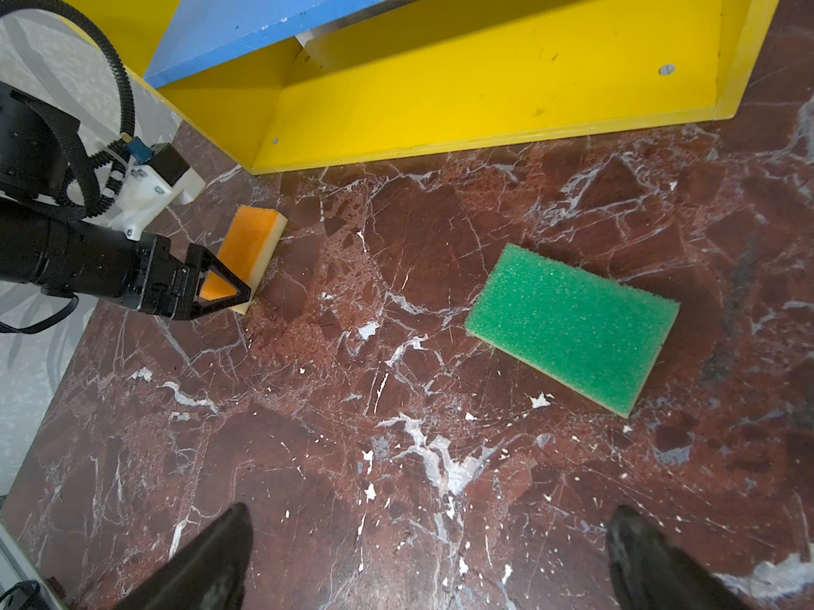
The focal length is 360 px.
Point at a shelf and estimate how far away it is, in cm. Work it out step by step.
Location: (479, 109)
Edges: (148, 87), (746, 87)
Span in pixels = 746 − 148 = 598 px
True span ≈ 51.5 cm
Distance = focal length × true span ÷ span in pixels = 360 × 51.5 ÷ 598 = 31.0 cm
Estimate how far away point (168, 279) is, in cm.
32.0
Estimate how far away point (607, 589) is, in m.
0.195
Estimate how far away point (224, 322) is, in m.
0.413
